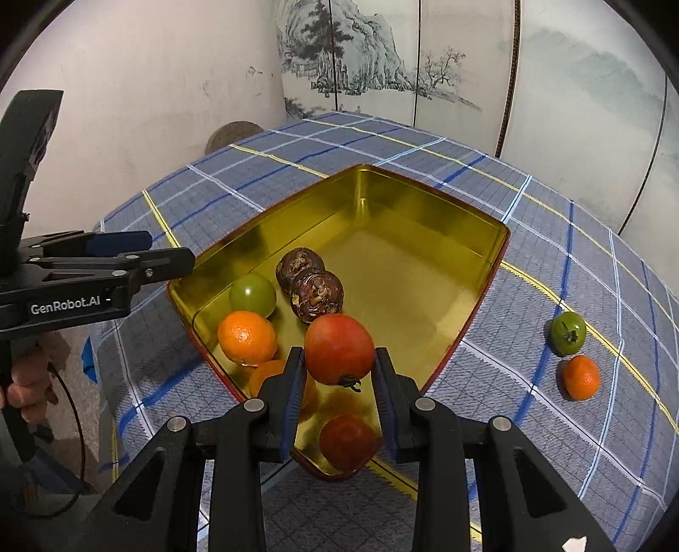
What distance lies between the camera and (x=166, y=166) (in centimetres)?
122.9

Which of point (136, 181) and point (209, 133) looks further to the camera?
point (209, 133)

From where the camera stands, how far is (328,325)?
0.110 meters

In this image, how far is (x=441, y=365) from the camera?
0.119m

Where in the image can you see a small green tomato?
[568, 333]

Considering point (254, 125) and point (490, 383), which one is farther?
point (254, 125)

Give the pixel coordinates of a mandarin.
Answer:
(580, 377)

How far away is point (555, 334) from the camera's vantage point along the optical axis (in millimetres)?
157

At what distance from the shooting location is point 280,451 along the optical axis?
63 millimetres

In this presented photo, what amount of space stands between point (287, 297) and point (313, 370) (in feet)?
0.367

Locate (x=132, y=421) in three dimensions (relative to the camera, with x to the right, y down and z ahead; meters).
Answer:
(-0.160, 0.104, 0.136)

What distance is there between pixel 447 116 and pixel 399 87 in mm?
307

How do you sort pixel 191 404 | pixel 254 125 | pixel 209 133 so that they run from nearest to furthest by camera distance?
pixel 191 404 → pixel 209 133 → pixel 254 125

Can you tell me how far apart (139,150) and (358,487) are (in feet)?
5.810

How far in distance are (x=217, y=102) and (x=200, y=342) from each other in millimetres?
1729

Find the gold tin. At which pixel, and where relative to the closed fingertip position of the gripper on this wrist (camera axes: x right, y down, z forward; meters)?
[425,204], offset (0.088, -0.121, 0.116)

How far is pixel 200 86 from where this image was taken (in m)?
1.060

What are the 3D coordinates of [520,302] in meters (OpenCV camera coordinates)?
(0.169, 0.013, 0.199)

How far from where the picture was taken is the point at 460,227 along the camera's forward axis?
231 mm

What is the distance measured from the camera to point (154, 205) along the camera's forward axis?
0.347 m

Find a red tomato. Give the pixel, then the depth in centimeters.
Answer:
(340, 348), 10.3 centimeters
